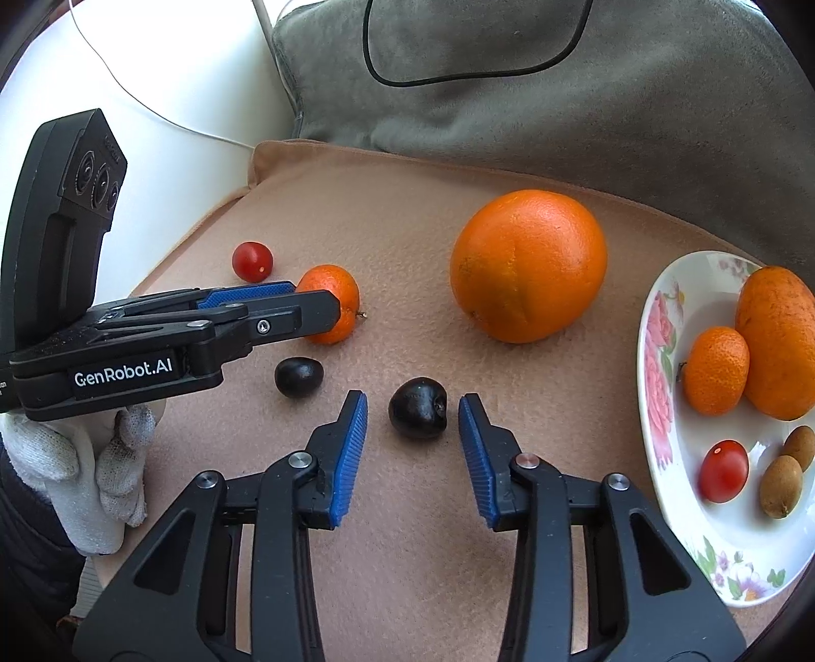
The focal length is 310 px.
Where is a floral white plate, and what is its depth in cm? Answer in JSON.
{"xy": [677, 300], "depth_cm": 10.6}
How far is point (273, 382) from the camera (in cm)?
15.6
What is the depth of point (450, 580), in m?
0.085
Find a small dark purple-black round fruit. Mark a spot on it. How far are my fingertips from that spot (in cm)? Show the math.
Where the fingertips would meet: at (411, 408), depth ≈ 12.9 cm
Small dark purple-black round fruit: at (417, 408), depth ≈ 11.5 cm
Forward = object depth - fingertip depth = 11.5 - 12.9 = -1.4 cm
Right of the fingertips ≈ 0.2 cm
Down from the fingertips ≈ -0.4 cm
Distance = √(forward² + right² + down²) = √((-1.4)² + 0.2² + (-0.4)²) = 1.5 cm
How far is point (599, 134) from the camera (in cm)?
13.4
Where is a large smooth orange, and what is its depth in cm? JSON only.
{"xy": [527, 263], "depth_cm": 10.4}
